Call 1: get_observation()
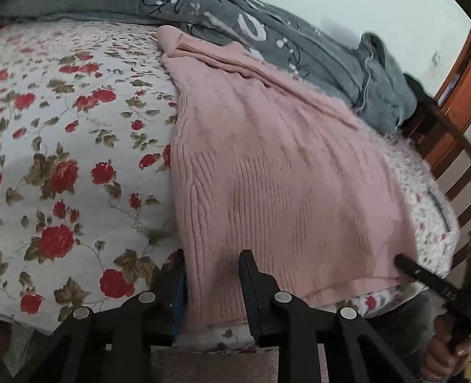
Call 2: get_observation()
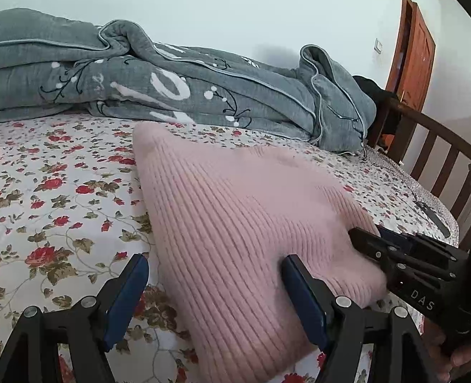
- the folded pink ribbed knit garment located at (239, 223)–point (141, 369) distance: 9.5 centimetres
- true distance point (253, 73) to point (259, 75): 1.9 centimetres
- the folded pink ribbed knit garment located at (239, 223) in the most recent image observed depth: 12.1 centimetres
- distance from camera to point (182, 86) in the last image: 43.2 centimetres
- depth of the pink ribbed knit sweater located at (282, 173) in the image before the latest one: 15.4 centimetres
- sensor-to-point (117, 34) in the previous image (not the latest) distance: 26.7 centimetres
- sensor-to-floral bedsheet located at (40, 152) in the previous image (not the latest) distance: 9.0 centimetres
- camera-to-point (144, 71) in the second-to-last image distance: 18.4 centimetres
